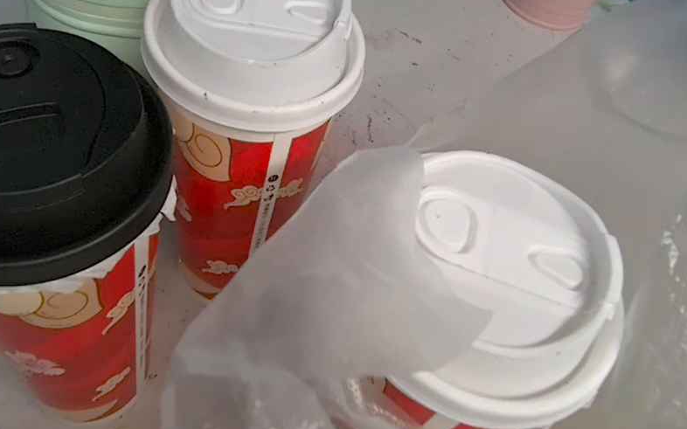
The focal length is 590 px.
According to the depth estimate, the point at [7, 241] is 158 millimeters from the camera.
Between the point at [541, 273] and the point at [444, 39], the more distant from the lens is the point at [444, 39].
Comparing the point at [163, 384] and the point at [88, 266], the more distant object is the point at [163, 384].
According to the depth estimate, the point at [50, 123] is 168 millimeters from the camera.
